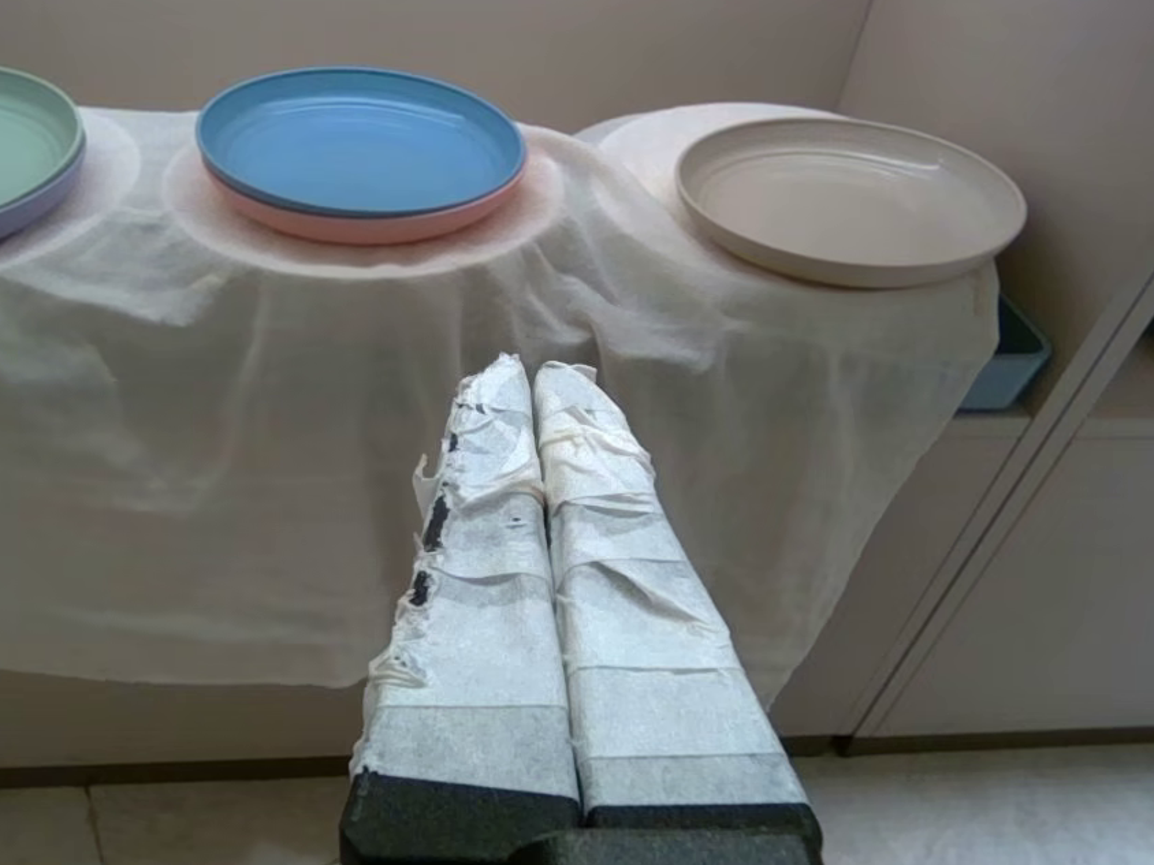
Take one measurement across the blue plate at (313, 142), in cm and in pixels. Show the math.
Physical size ≈ 19.8 cm
Endpoints: (198, 142), (524, 142)
Size in the image = 524 - 198 = 326 px
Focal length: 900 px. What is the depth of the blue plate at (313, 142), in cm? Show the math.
Depth = focal length × physical size / size in the image = 900 × 19.8 / 326 = 54.7 cm
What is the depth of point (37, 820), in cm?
74.3
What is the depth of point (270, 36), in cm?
70.3
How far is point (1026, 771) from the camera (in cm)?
80.9
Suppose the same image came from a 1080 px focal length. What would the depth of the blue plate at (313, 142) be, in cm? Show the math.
Depth = focal length × physical size / size in the image = 1080 × 19.8 / 326 = 65.6 cm
